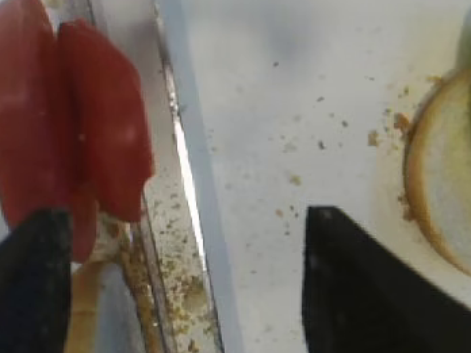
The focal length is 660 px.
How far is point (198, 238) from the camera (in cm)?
25.8
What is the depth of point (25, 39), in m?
0.17
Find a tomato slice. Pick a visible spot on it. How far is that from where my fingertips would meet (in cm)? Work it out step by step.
Where the fingertips would meet: at (188, 254), depth ≈ 12.1 cm
Tomato slice: at (102, 76), depth ≈ 17.1 cm
Forward = object depth - fingertip depth = 17.1 - 12.1 = 5.0 cm
Right of the fingertips ≈ -2.2 cm
Down from the fingertips ≈ -3.5 cm
Distance = √(forward² + right² + down²) = √(5.0² + (-2.2)² + (-3.5)²) = 6.5 cm
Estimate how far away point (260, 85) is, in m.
0.25
